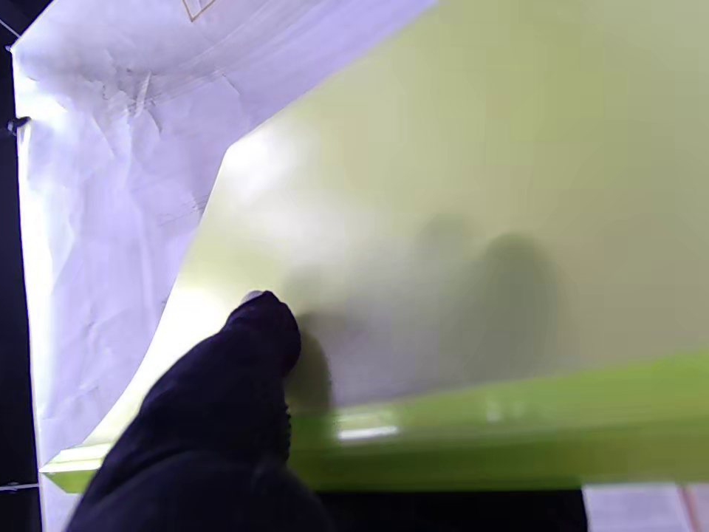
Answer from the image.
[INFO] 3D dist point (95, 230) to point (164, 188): 167 mm
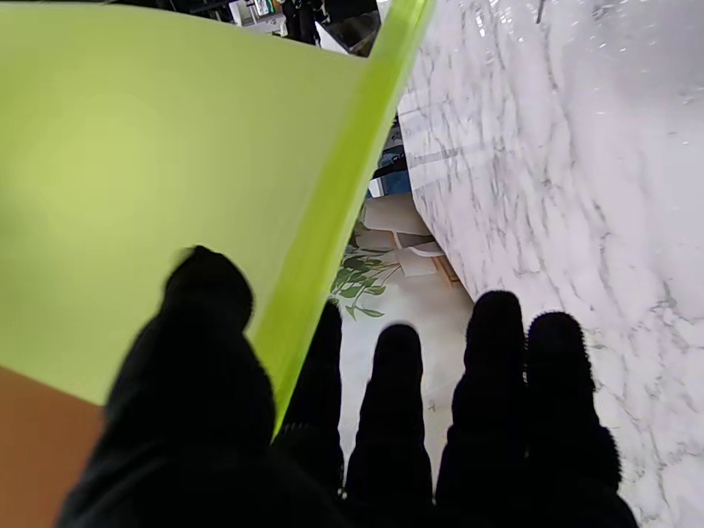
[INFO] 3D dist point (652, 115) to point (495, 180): 224 mm
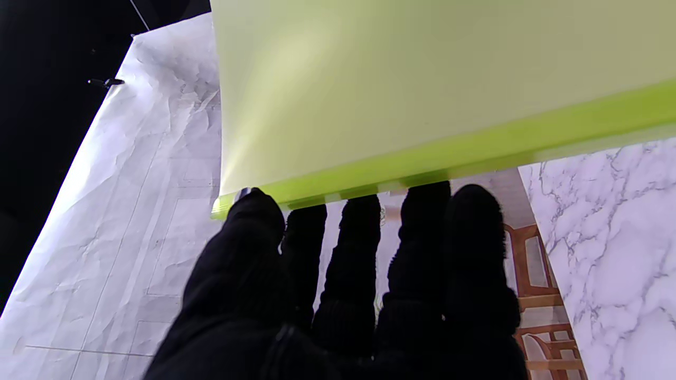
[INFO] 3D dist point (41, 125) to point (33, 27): 770 mm
